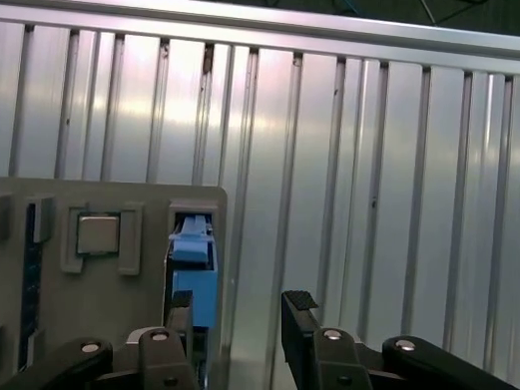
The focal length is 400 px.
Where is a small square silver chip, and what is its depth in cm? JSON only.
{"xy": [98, 232], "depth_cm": 32.6}
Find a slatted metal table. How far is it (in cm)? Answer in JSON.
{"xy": [375, 162], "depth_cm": 36.0}
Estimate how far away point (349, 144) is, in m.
0.36
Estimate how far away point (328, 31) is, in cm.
35.7
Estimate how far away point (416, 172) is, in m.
0.36
